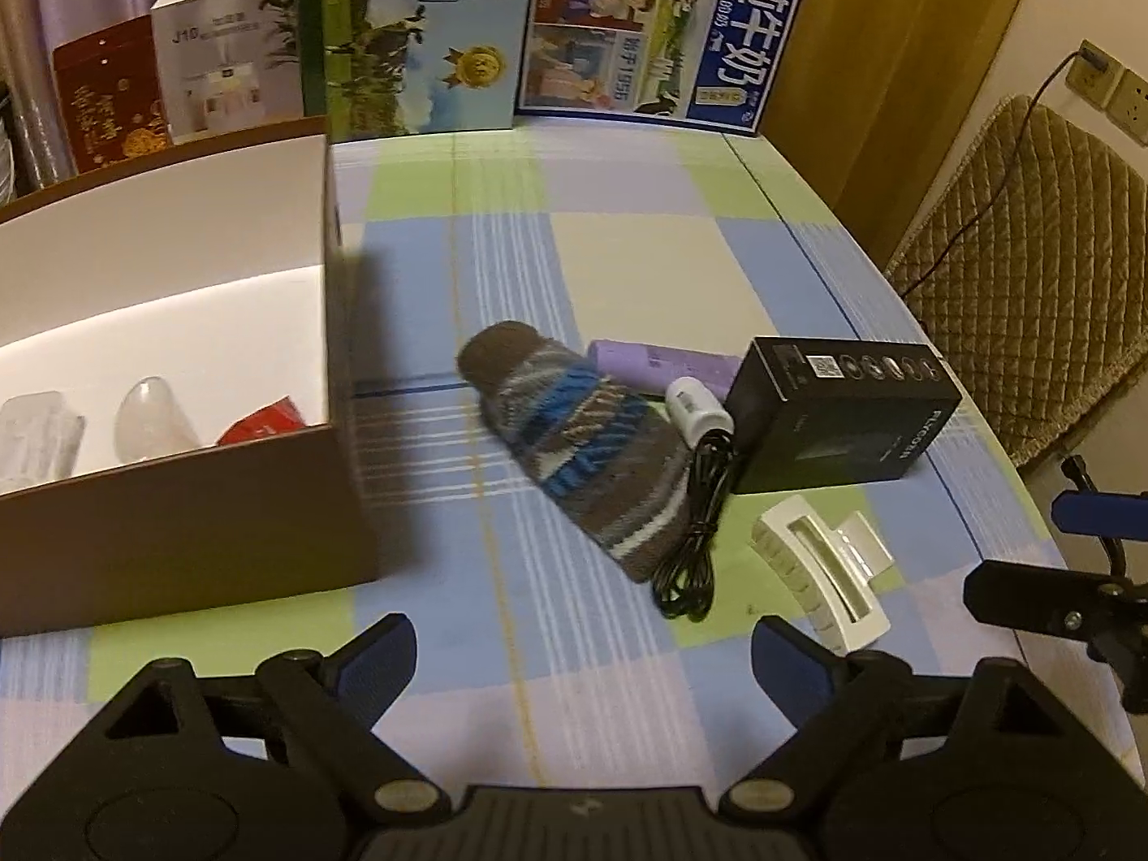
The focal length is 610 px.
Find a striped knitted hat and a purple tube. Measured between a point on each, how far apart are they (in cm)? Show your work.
Striped knitted hat: pixel (589, 442), depth ≈ 28.6 cm
Purple tube: pixel (643, 369), depth ≈ 34.5 cm
Gap across the image ≈ 5.5 cm
Depth gap = 34.5 - 28.6 = 5.9 cm
Total distance = √(gap across the image² + depth gap²) = √(5.5² + 5.9²) = 8.1 cm
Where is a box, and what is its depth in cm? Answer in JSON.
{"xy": [824, 413], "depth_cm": 28.3}
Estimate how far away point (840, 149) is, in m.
0.77
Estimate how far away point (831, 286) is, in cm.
46.4
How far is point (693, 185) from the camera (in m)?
0.52
